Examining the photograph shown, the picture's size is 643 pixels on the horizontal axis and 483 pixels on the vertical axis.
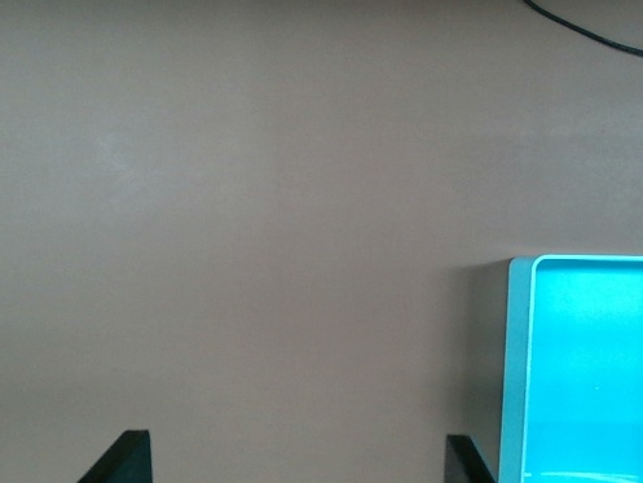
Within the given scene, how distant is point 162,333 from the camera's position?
23.84 inches

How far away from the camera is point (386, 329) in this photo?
590 millimetres

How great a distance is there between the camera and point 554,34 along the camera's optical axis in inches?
22.19

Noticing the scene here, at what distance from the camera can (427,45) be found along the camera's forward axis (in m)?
0.572

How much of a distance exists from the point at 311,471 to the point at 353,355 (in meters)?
0.156

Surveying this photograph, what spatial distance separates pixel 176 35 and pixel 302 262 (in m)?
0.298

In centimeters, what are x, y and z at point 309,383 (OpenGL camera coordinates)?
(-1.4, -17.2, -59.9)

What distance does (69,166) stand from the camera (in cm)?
60.2

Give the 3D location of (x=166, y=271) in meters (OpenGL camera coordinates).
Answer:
(-0.185, -0.036, -0.601)

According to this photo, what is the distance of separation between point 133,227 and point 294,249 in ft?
0.633

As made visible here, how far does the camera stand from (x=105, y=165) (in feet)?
1.967

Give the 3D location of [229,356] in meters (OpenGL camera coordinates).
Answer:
(-0.111, -0.139, -0.602)

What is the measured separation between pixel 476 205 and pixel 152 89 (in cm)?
40.0

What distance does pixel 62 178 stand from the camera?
60.3 cm

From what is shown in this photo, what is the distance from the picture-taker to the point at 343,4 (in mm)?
575

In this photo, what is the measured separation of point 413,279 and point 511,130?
20.5cm

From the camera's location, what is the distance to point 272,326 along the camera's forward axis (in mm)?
598

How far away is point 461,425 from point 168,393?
35.8 cm
